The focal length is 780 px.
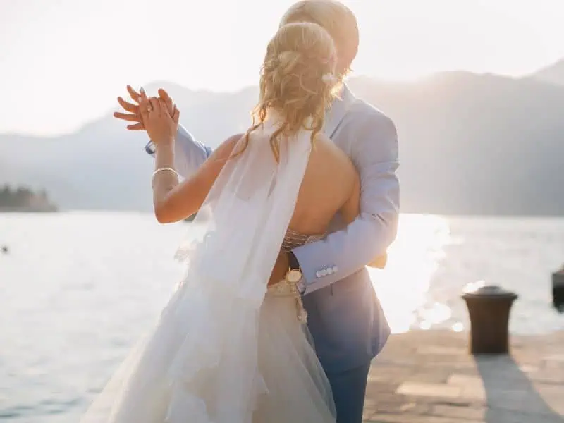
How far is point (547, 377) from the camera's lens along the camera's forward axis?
6.87m

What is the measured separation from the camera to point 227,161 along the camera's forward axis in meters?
2.24

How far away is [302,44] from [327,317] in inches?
33.0

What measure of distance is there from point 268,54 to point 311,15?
0.24m

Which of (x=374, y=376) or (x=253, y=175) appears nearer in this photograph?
(x=253, y=175)

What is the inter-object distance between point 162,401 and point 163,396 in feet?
0.04

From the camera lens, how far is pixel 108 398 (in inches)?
92.0

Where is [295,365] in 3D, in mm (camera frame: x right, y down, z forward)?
(39, 459, 2318)

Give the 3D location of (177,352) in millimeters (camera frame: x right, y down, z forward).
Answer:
(-289, 388, 2143)

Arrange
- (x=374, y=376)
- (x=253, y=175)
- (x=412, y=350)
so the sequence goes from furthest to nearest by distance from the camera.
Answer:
(x=412, y=350), (x=374, y=376), (x=253, y=175)

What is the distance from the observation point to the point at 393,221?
234 cm

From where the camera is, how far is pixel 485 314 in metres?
8.02

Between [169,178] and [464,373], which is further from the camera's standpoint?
[464,373]

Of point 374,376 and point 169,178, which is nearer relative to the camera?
point 169,178

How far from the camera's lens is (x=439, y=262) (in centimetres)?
7581

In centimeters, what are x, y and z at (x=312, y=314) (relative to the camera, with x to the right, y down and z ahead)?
(10, 32, 243)

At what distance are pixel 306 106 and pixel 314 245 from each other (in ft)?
1.32

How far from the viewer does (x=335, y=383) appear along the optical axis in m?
2.44

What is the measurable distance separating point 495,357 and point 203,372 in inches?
248

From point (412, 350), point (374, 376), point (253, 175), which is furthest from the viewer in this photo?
point (412, 350)

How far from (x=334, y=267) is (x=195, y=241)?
1.36 feet

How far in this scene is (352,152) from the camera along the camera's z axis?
95.3 inches

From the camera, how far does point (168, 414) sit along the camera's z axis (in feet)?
6.82
